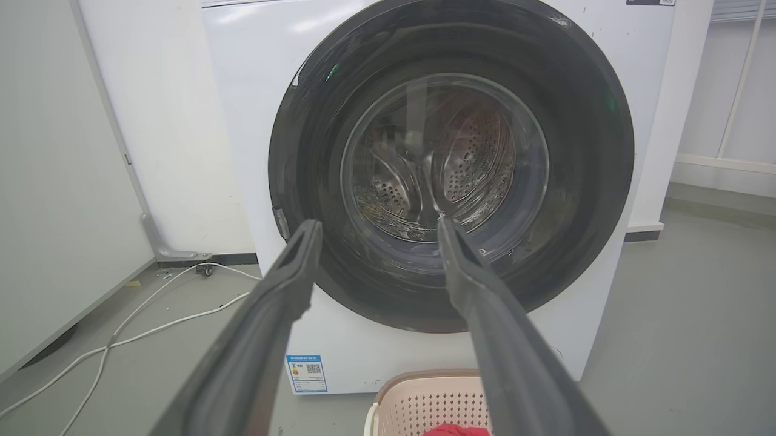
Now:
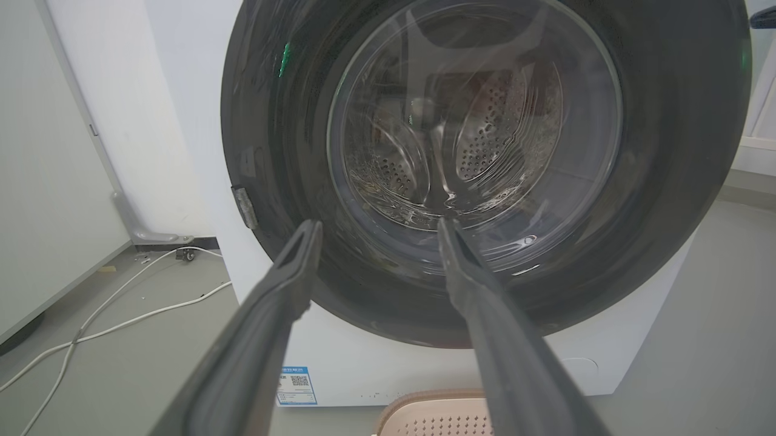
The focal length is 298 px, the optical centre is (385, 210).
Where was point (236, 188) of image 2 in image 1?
[276, 208]
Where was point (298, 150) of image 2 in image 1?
[320, 181]
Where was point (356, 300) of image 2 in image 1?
[361, 294]
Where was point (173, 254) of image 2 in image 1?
[194, 270]
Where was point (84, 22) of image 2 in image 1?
[127, 68]
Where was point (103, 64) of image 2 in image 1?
[142, 104]
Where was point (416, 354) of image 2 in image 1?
[410, 343]
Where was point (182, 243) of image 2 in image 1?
[202, 259]
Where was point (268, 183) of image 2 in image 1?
[298, 205]
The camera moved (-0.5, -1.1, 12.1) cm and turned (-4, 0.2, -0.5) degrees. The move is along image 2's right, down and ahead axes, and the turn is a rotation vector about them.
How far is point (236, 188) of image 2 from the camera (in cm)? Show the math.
Same point in image 1: (276, 208)
Lens distortion: small
Corrected for the turn = (276, 208) rotated by (4, -0.2, 0.5) degrees = (275, 186)
Shift in x = 275 − 236 = 39 px
Pixels from centre = 275 − 385 = -110 px
Depth = (focal length × move right − pixels from centre × move ahead) / shift = (298 × (-0.5) − (-110) × 12.1) / 39 = (-149 − (-1331)) / 39 = 1182 / 39 = 30.3 cm
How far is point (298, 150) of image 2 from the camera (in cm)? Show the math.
Same point in image 1: (320, 181)
Lens distortion: small
Corrected for the turn = (320, 181) rotated by (4, -0.2, 0.5) degrees = (319, 159)
Shift in x = 319 − 298 = 21 px
Pixels from centre = 319 − 385 = -66 px
Depth = (focal length × move right − pixels from centre × move ahead) / shift = (298 × (-0.5) − (-66) × 12.1) / 21 = (-149 − (-798.6)) / 21 = 649.6 / 21 = 30.9 cm
